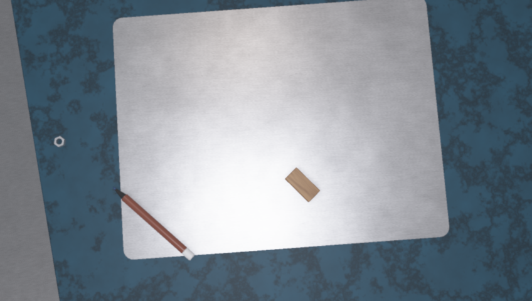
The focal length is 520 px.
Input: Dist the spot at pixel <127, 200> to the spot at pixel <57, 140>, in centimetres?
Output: 12.9 cm
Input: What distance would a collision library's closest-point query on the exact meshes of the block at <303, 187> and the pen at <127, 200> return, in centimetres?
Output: 15.6 cm
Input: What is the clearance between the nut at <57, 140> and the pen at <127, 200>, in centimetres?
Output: 8.9 cm
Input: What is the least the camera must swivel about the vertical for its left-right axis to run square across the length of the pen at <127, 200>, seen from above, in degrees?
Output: 47 deg
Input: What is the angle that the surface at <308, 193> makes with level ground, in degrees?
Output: 0 deg
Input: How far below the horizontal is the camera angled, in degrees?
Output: 85 deg
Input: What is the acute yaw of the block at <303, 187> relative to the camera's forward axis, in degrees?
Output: 43 deg
